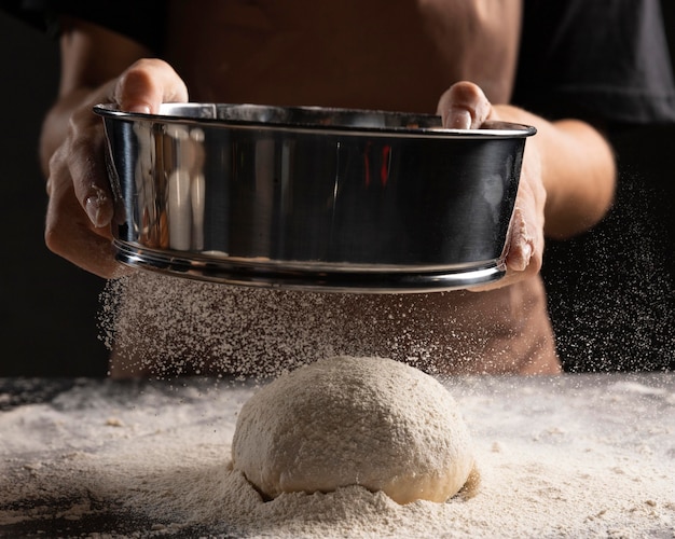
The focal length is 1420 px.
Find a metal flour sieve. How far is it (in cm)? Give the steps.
Location: (314, 197)
Edge pixels: (113, 184), (511, 207)
Apparent size = √((511 − 113)² + (207 − 184)²) = 399 px
Actual size ≈ 18.6 cm
Depth = focal length × actual size ÷ apparent size = 1420 × 18.6 ÷ 399 = 66.2 cm
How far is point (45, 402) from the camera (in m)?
1.00
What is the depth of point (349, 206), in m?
0.66
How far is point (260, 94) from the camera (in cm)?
105.6
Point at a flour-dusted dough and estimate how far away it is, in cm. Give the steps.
Location: (355, 432)
Edge pixels: (236, 428), (469, 437)
Apparent size = √((469 − 236)² + (437 − 428)²) = 233 px
Actual size ≈ 13.0 cm
Depth = focal length × actual size ÷ apparent size = 1420 × 13.0 ÷ 233 = 79.2 cm
